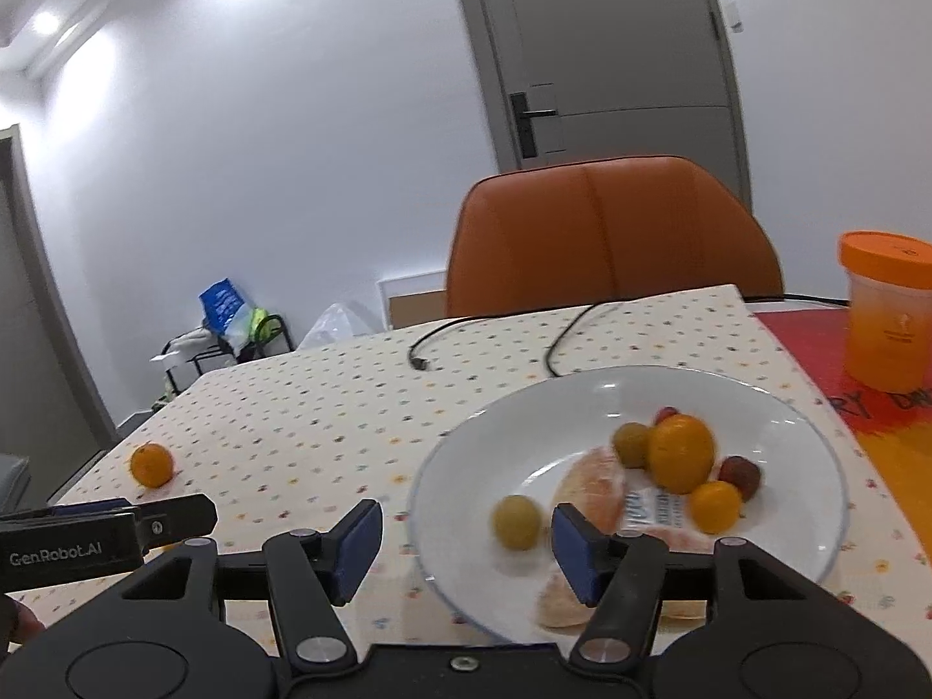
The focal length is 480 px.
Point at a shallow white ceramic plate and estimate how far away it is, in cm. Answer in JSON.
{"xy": [793, 550], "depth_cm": 15.9}
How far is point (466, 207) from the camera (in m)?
0.605
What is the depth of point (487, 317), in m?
0.534
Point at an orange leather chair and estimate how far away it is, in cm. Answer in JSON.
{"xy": [612, 233], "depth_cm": 63.2}
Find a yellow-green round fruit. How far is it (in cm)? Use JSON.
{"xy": [518, 521], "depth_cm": 21.7}
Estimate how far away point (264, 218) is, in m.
1.739
